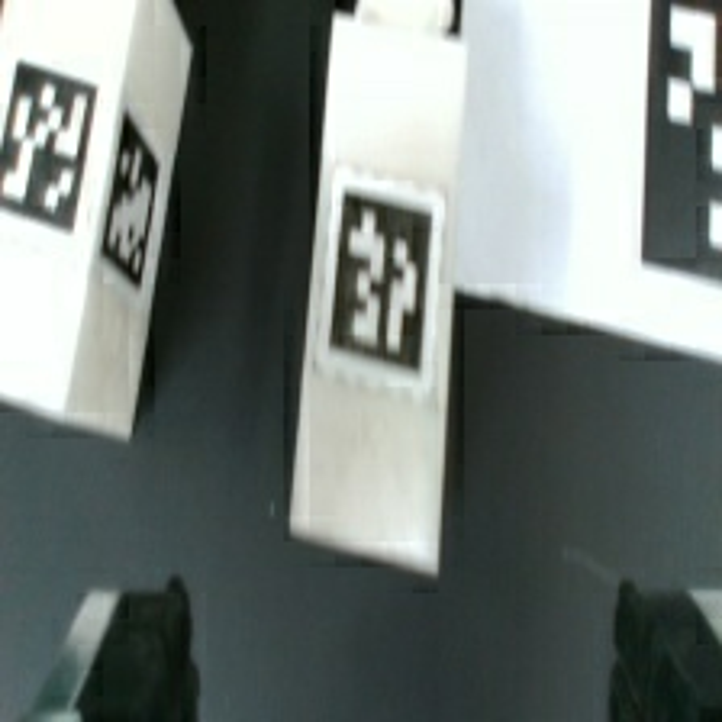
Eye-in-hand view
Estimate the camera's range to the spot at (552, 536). 13.3 centimetres
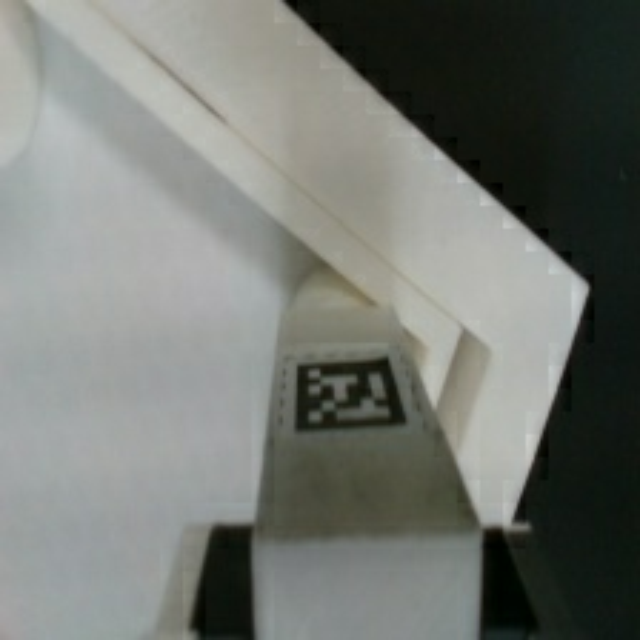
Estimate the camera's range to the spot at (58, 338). 14.5 centimetres
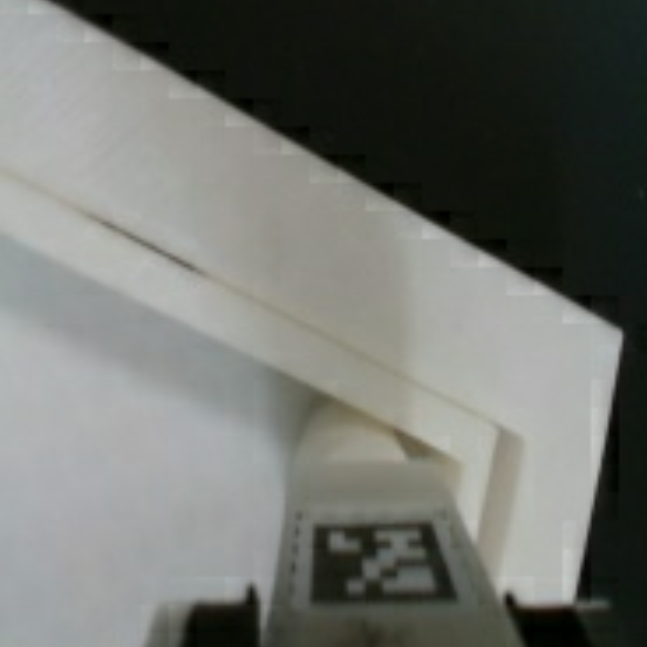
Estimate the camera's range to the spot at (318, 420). 14.6 centimetres
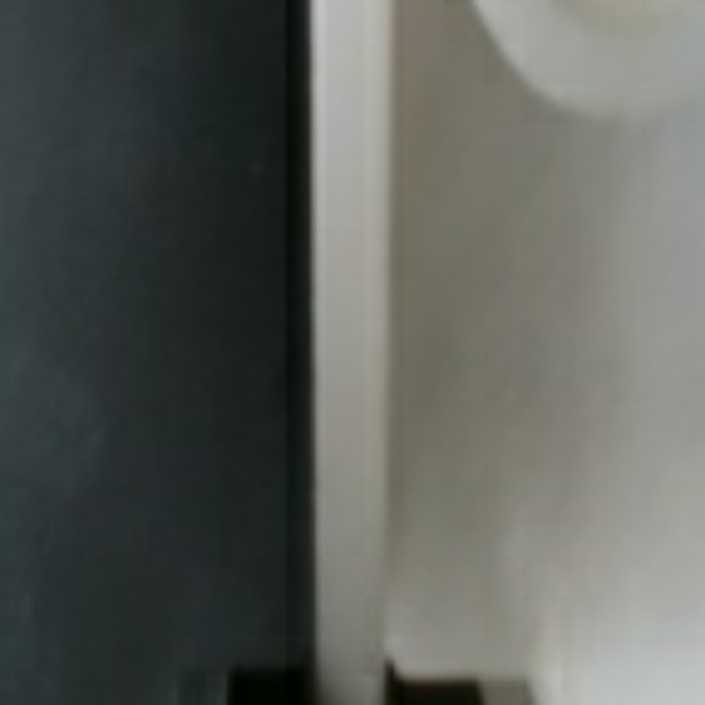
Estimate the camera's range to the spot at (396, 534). 8.8 centimetres
